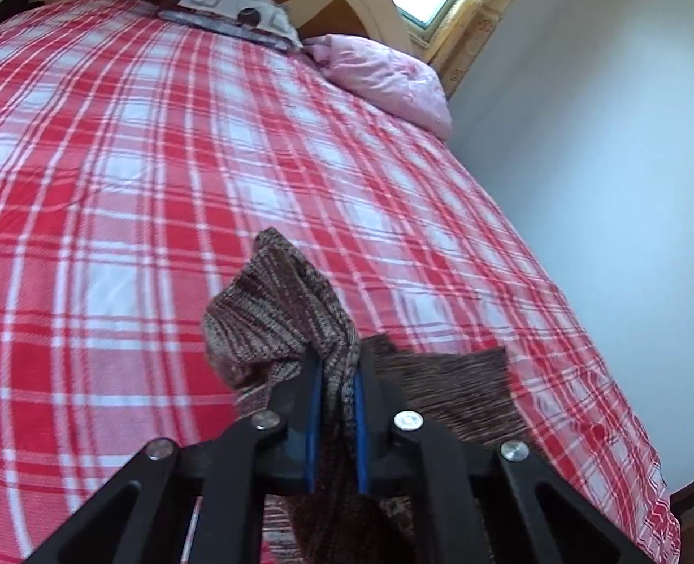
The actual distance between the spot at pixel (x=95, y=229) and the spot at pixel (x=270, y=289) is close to 206mm.
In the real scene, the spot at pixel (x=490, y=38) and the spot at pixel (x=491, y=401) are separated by 1854mm, point to point.
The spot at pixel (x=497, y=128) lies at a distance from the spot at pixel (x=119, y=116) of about 1962mm.
